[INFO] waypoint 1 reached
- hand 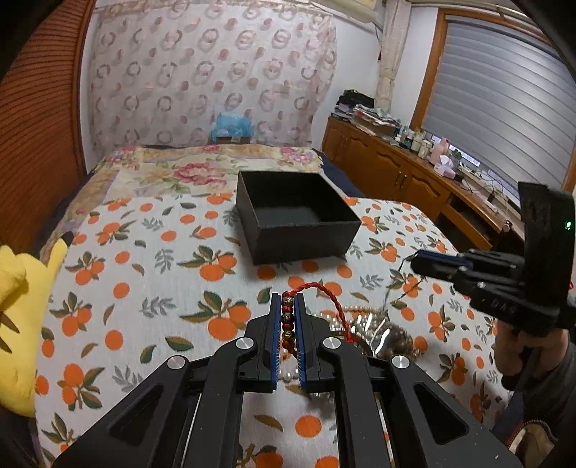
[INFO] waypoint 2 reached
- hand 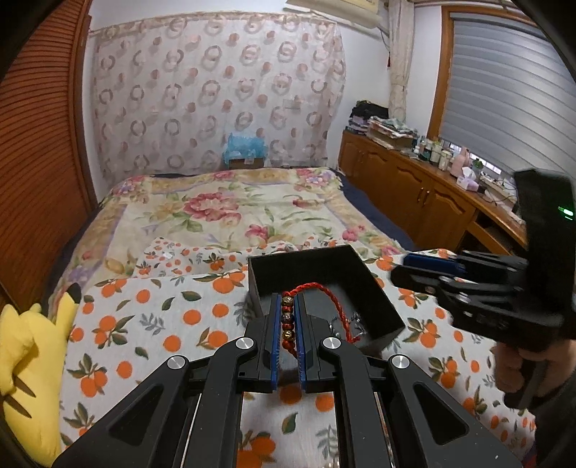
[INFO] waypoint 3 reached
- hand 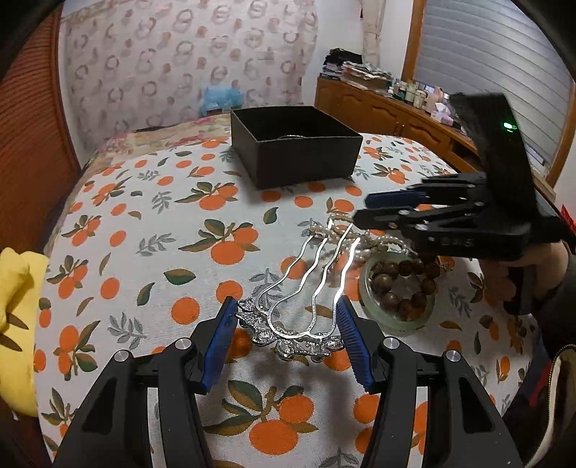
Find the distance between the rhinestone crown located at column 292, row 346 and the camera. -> Roughly 0.4 ft
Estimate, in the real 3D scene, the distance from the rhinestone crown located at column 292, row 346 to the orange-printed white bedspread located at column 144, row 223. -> Roughly 0.6 ft
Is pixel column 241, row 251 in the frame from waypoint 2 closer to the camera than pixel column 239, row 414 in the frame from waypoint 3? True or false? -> False
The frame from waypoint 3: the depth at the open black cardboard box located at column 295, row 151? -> Roughly 0.7 ft
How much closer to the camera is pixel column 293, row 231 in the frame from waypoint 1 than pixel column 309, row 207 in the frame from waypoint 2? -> 2.7 ft
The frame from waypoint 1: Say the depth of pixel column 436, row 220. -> Roughly 3.9 ft
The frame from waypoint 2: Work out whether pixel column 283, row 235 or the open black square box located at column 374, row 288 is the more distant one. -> Pixel column 283, row 235
